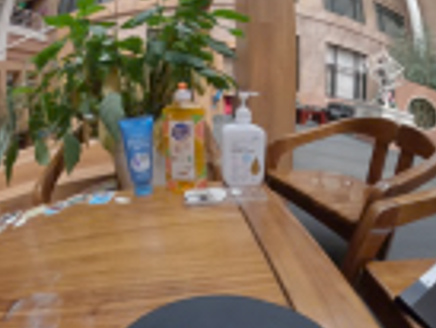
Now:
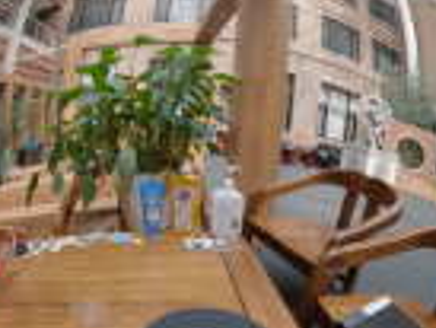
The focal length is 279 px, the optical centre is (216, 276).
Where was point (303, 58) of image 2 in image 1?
[306, 20]
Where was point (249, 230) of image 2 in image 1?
[270, 183]
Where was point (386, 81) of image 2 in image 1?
[393, 42]
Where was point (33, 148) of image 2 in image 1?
hidden
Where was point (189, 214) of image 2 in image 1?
[190, 157]
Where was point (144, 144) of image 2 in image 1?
[137, 96]
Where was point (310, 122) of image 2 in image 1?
[319, 82]
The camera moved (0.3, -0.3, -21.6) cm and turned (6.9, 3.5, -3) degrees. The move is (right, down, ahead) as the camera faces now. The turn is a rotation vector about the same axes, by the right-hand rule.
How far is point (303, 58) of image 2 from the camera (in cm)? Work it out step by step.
Match in image 1: (306, 20)
Lens distortion: too large to triangulate
Depth by eye ≈ 578.0 cm
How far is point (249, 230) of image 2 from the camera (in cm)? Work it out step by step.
Match in image 1: (270, 183)
Lens distortion: small
With the camera's turn undone = (270, 183) rotated by (-6.9, -3.5, 3) degrees = (255, 222)
Shift in y = 222 − 230 = -8 px, too small to triangulate
Depth by eye ≈ 145.2 cm
